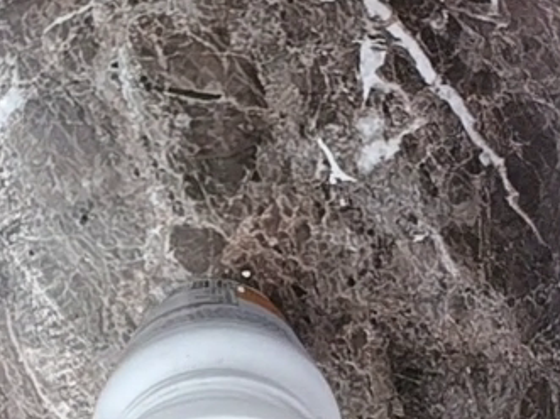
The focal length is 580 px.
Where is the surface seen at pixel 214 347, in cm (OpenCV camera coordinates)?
(-1.1, 2.4, 9.9)

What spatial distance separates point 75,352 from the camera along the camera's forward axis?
7.02 inches

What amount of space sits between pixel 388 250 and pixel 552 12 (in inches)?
4.30

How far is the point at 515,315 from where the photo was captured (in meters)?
0.193

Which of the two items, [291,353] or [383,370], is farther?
[383,370]

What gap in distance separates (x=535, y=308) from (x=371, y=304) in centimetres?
6.2

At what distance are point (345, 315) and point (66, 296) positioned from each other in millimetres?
91

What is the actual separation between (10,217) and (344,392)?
0.125 m

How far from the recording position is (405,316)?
189 mm

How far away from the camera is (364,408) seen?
188 mm

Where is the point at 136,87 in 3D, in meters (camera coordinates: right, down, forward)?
(-0.046, -0.039, 0.179)

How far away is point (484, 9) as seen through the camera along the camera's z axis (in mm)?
191

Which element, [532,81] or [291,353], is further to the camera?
[532,81]

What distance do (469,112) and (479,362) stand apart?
0.283ft

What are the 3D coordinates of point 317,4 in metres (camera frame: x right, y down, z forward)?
(0.013, -0.068, 0.185)

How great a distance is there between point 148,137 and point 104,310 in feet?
0.189

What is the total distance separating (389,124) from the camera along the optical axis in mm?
187

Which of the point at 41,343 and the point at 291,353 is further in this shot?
the point at 41,343

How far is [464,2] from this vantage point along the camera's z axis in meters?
0.190

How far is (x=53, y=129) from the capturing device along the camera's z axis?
0.580 feet

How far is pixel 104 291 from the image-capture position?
17.9 centimetres
